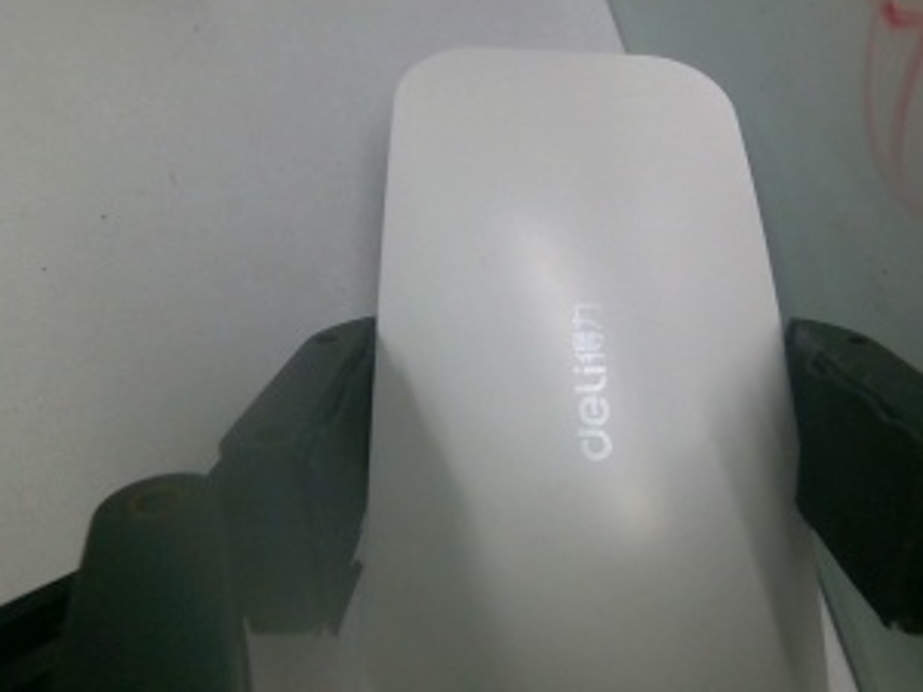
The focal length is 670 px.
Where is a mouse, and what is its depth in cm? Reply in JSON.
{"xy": [586, 539], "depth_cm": 7.7}
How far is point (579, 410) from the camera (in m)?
0.082
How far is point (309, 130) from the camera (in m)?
0.139
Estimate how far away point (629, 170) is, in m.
0.097
